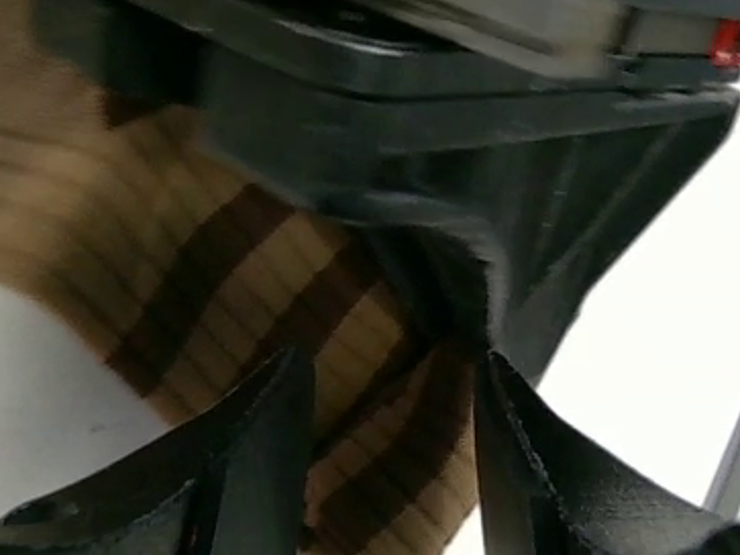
Input: Give the straight-line distance between the brown sock located at x=243, y=307 and the tool tip.
1: 2 cm
2: 3 cm
3: 6 cm
Output: 2
